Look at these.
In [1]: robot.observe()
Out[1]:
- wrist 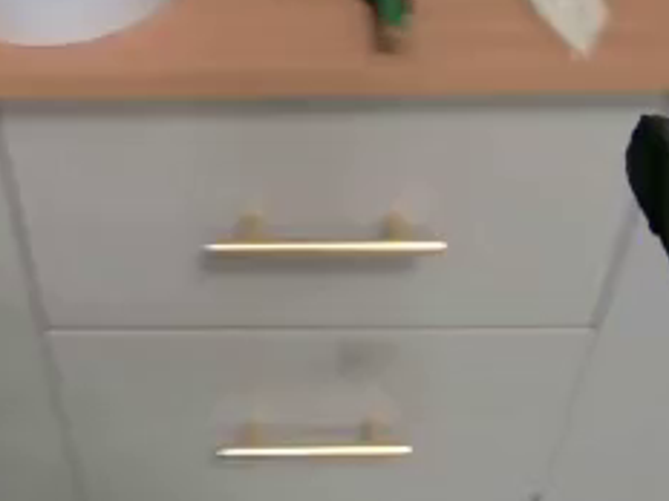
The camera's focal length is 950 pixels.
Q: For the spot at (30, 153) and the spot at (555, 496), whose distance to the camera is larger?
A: the spot at (555, 496)
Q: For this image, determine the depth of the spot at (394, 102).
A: roughly 52.7 centimetres
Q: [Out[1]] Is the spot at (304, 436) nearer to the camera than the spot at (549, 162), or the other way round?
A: the spot at (549, 162)
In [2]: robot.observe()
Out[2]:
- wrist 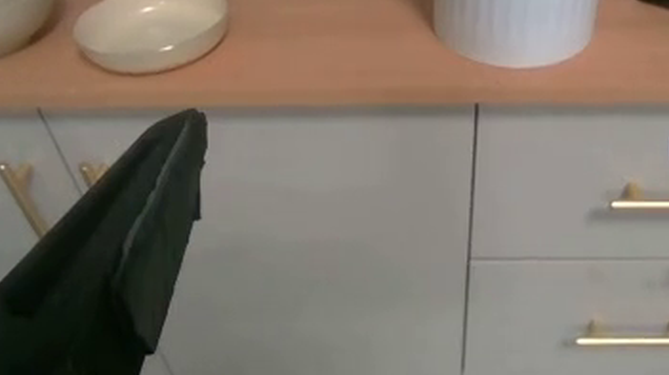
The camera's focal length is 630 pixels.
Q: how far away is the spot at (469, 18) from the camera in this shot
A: roughly 47.9 centimetres
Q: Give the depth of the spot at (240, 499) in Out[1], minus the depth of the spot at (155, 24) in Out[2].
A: 21.4 centimetres
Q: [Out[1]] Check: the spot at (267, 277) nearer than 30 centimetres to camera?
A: nope
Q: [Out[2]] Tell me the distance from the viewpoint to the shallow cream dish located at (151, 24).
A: roughly 60.0 centimetres
